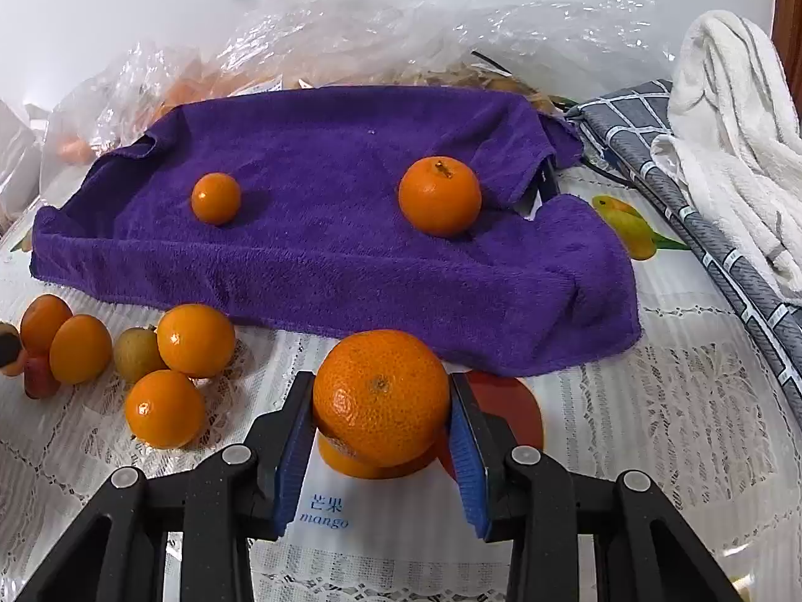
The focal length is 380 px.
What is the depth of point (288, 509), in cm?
7.1
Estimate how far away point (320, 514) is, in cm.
11.3
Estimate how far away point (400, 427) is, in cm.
9.5
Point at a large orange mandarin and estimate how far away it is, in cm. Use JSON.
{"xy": [381, 388], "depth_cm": 9.7}
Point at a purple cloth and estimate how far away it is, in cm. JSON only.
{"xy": [330, 209], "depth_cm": 22.1}
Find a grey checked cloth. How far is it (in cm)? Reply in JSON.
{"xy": [605, 120], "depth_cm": 23.1}
